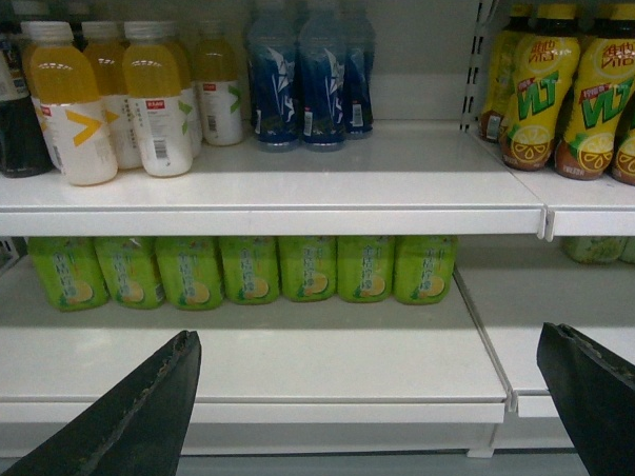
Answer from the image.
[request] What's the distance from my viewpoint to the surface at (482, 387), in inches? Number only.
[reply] 22.8
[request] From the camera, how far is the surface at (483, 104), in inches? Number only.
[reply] 29.4
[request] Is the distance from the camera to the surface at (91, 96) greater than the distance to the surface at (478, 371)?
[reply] no
